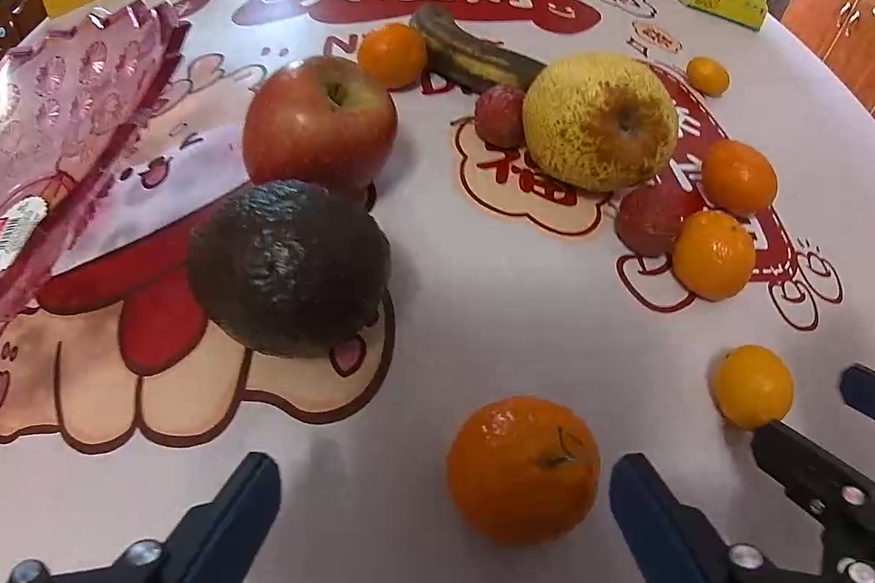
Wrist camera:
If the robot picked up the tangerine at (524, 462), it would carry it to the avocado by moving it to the left in the frame.
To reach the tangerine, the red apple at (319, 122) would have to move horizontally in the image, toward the right.
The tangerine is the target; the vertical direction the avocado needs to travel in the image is down.
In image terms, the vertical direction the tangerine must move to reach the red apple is up.
